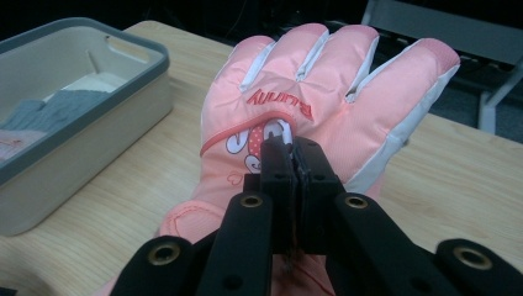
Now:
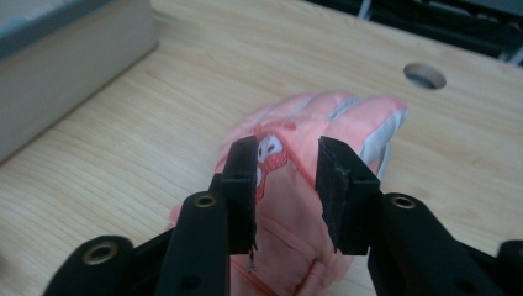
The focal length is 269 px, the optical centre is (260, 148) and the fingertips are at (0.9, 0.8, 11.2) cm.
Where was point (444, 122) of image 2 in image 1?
[405, 177]
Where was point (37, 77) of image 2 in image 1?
[85, 147]
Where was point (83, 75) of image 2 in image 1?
[115, 141]
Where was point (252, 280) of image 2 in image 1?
out of view
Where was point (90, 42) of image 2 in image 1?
[123, 117]
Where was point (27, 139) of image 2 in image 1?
[71, 194]
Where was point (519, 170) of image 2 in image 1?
[462, 218]
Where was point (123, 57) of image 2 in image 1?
[146, 122]
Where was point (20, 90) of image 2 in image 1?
[72, 159]
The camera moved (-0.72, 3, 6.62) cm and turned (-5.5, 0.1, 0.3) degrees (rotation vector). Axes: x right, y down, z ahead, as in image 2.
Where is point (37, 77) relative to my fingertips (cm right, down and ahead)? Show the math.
Match in image 1: (85, 147)
Lens distortion: small
Corrected for the turn = (85, 147) rotated by (5.5, -0.1, -0.3) degrees = (83, 122)
Disparity in x = 83 − 37 = 46 px
Pixels from centre = 83 − 260 = -177 px
Depth = (focal length × move right − pixels from centre × move ahead) ÷ disparity = (269 × (-0.72) − (-177) × 6.62) ÷ 46 = (-193.68 − (-1171.74)) ÷ 46 = 978.06 ÷ 46 = 21.3 cm
Right of the camera ≈ -17.9 cm
Down from the camera ≈ -5.7 cm
Offset = (right, down, depth) − fingertips = (-17.9, -5.7, 21.3) − (0.9, 0.8, 11.2) = (-18.8, -6.5, 10.1) cm
Between the fingers? no
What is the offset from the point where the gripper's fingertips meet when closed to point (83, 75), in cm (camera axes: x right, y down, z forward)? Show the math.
Match in image 1: (115, 141)
Lens distortion: small
Corrected for the turn = (115, 141) rotated by (5.5, -0.1, -0.3) degrees = (113, 116)
Disparity in y = 116 − 75 = 41 px
Pixels from centre = 116 − 148 = -32 px
Depth = (focal length × move down − pixels from centre × move ahead) ÷ disparity = (269 × 3 − (-32) × 6.62) ÷ 41 = (807 − (-211.84)) ÷ 41 = 1018.84 ÷ 41 = 24.8 cm
Right of the camera ≈ -16.5 cm
Down from the camera ≈ -6.8 cm
Offset = (right, down, depth) − fingertips = (-16.5, -6.8, 24.8) − (0.9, 0.8, 11.2) = (-17.4, -7.6, 13.6) cm
Between the fingers? no
